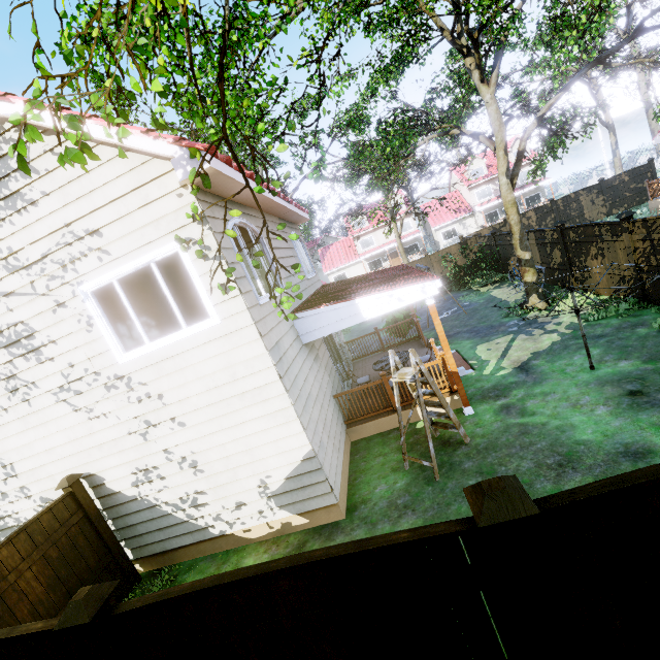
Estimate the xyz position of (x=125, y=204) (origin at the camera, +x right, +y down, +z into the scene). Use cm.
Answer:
(-309, -189, 498)

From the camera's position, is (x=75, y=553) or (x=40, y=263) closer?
(x=40, y=263)

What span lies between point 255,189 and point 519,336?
927 centimetres

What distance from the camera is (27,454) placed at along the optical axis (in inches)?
248

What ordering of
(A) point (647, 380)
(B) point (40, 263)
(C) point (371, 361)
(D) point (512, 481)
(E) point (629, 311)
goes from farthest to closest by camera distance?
(C) point (371, 361)
(E) point (629, 311)
(A) point (647, 380)
(B) point (40, 263)
(D) point (512, 481)

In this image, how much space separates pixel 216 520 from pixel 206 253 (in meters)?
4.92

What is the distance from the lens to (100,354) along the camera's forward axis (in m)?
5.64

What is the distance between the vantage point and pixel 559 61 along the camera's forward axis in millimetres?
12562

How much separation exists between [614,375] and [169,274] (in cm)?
1022

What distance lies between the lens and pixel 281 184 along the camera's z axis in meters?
4.51

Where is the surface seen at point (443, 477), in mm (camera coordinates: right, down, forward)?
(2049, 2661, 5934)

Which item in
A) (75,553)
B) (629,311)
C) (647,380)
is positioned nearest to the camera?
(75,553)

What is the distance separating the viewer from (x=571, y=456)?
5289mm

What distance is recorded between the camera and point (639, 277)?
8.81 meters

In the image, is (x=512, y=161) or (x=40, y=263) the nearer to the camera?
(x=40, y=263)

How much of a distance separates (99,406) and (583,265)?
46.0ft

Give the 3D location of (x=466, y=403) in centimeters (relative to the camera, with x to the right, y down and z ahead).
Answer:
(306, 165, 739)

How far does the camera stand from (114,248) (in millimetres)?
5156

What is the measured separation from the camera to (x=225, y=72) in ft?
36.0

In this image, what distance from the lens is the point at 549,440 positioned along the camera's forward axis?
5.78m

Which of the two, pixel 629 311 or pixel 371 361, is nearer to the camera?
pixel 629 311

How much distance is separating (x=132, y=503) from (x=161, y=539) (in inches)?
36.8

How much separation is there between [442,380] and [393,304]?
9.77ft
